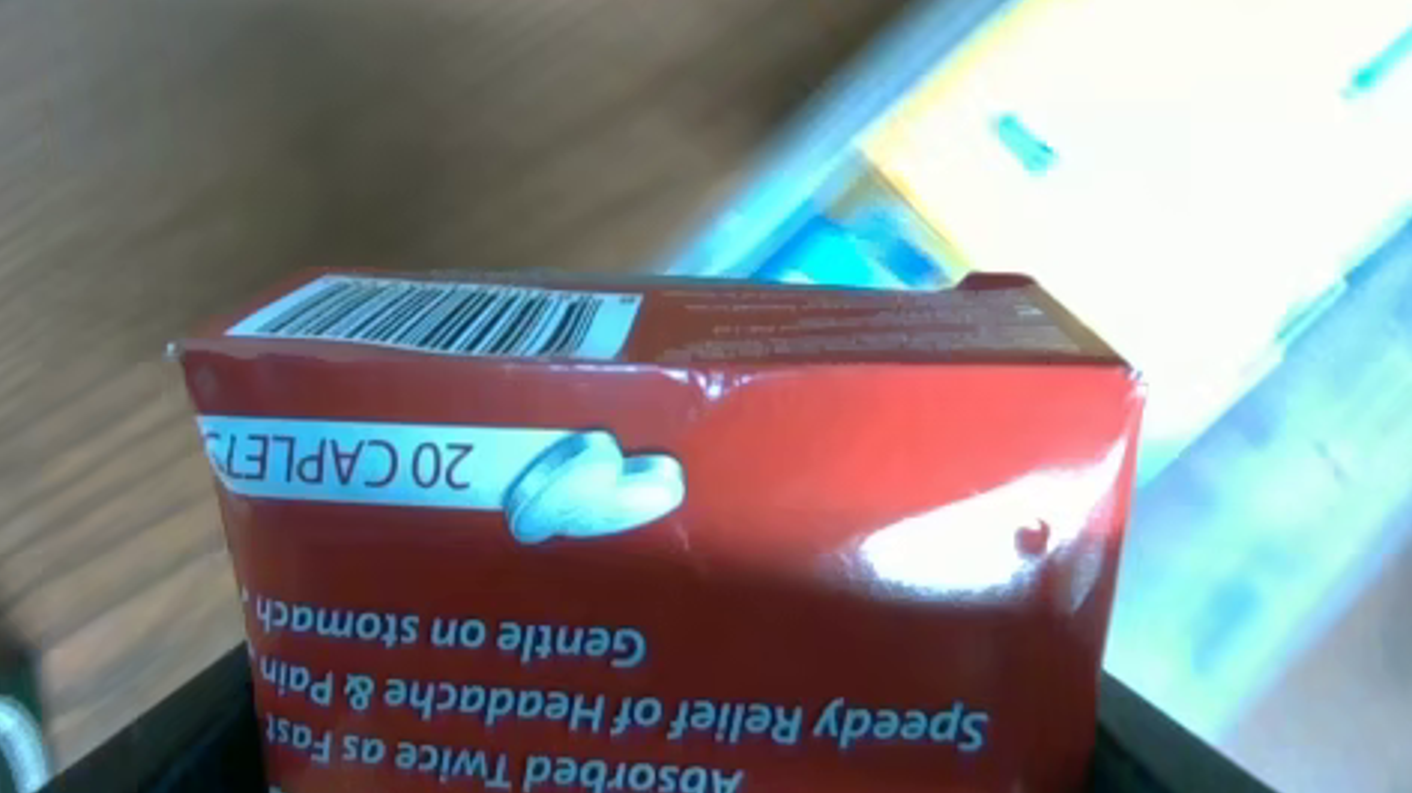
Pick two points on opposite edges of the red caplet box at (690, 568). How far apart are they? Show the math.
Real size ≈ 6.2 cm
Opposite edges: (234, 568), (1117, 568)
Size in pixels = 1117 - 234 = 883 px
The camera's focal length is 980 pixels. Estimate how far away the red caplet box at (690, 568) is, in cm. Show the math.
Depth = focal length * real size / size in pixels = 980 * 6.2 / 883 = 6.9 cm
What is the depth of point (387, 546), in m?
0.068
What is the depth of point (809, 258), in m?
0.263
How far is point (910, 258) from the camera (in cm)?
23.2
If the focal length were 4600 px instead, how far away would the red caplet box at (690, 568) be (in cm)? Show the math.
Depth = focal length * real size / size in pixels = 4600 * 6.2 / 883 = 32.3 cm
